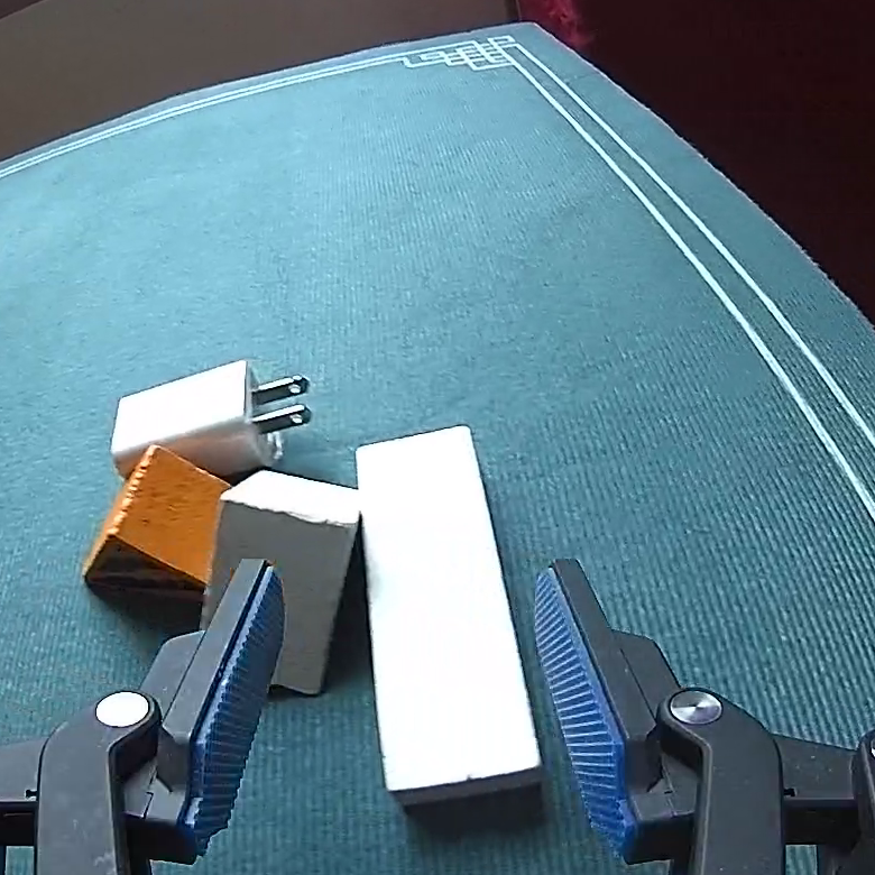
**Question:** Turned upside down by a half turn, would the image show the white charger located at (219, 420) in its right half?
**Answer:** Yes

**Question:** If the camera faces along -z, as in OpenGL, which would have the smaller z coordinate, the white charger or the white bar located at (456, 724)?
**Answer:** The white charger

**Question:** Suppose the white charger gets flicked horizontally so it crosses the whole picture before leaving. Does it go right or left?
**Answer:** Right

